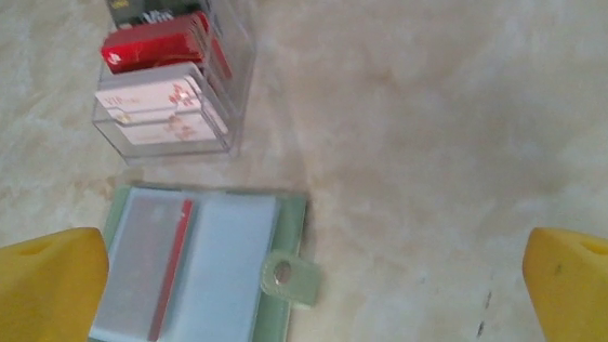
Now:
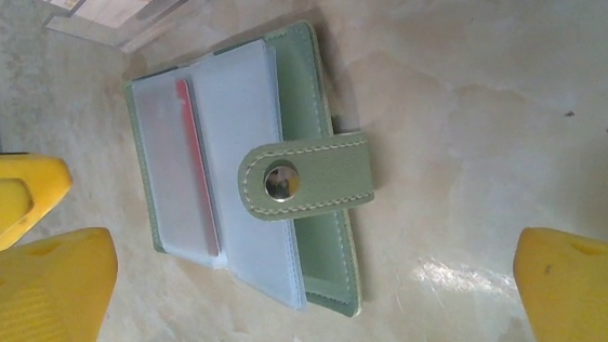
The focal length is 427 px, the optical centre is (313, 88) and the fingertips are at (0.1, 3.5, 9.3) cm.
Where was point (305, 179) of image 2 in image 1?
[292, 278]
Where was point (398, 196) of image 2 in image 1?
[323, 311]
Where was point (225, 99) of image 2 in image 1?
[227, 224]
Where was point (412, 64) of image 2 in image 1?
[354, 238]
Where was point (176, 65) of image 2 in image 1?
[180, 188]
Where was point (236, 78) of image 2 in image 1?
[243, 213]
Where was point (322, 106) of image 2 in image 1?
[297, 245]
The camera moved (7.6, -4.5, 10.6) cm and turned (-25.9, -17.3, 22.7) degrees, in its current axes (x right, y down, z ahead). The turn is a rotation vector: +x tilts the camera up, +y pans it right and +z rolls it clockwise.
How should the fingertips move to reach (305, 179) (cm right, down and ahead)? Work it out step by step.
Match in image 1: (292, 278)
Lens distortion: small
With the camera's turn undone = (292, 278) rotated by (25.9, 17.3, -22.7) degrees = (454, 49)
Parallax in x = 454 - 305 = 149 px
Pixels from centre = 454 - 313 = 141 px
Depth = (focal length · move right - pixels from centre · move ahead) / parallax = (427 · 7.6 - 141 · 10.6) / 149 = (3245.2 - 1494.6) / 149 = 1750.6 / 149 = 11.7 cm
Right of the camera = (x - centre x) · depth / focal length = (305 - 313) · 11.7 / 427 = -0.2 cm
Down from the camera = (y - centre y) · depth / focal length = (179 - 88) · 11.7 / 427 = 2.5 cm
From the fingertips = (right, down, depth) - fingertips = (-0.2, 2.5, 11.7) - (0.1, 3.5, 9.3) = (-0.3, -1.0, 2.4) cm
Between the fingers? no
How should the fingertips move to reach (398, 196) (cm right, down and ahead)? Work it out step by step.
Match in image 1: (323, 311)
Lens distortion: small
With the camera's turn undone = (323, 311) rotated by (25.9, 17.3, -22.7) degrees = (494, 67)
Parallax in y = 67 - 196 = -129 px
Pixels from centre = 67 - 88 = -21 px
Depth = (focal length · move down - pixels from centre · move ahead) / parallax = (427 · (-4.5) - (-21) · 10.6) / (-129) = (-1921.5 - (-222.6)) / (-129) = -1698.9 / (-129) = 13.2 cm
Right of the camera = (x - centre x) · depth / focal length = (398 - 313) · 13.2 / 427 = 2.6 cm
Down from the camera = (y - centre y) · depth / focal length = (196 - 88) · 13.2 / 427 = 3.3 cm
From the fingertips = (right, down, depth) - fingertips = (2.6, 3.3, 13.2) - (0.1, 3.5, 9.3) = (2.5, -0.2, 3.9) cm
Between the fingers? no
